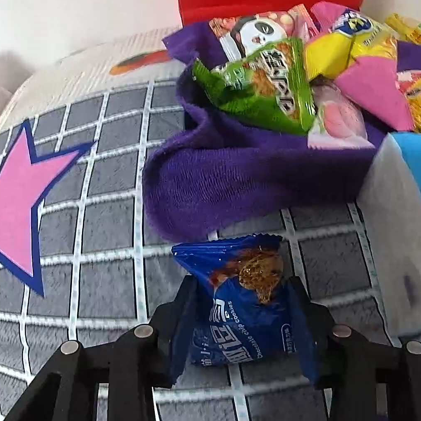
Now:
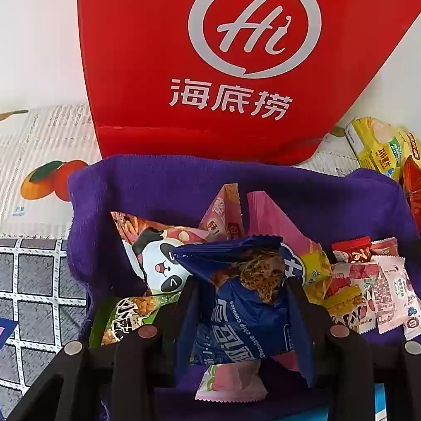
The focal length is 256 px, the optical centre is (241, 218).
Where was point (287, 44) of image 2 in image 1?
out of view
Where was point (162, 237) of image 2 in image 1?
[255, 18]
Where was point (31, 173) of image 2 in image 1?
[119, 63]
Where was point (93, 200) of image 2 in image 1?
[189, 37]
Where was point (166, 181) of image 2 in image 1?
hidden
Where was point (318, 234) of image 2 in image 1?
hidden
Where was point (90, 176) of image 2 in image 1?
[183, 30]
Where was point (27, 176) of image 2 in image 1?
[114, 65]
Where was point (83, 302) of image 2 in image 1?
[177, 107]
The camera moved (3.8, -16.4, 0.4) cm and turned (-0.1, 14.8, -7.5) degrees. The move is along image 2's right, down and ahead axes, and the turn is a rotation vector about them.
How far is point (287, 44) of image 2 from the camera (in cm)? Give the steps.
In image 1: out of view, so can't triangulate
Depth: about 13.9 cm
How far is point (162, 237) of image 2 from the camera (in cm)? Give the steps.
In image 1: (255, 18)
Lens distortion: too large to triangulate
Depth: about 14.6 cm
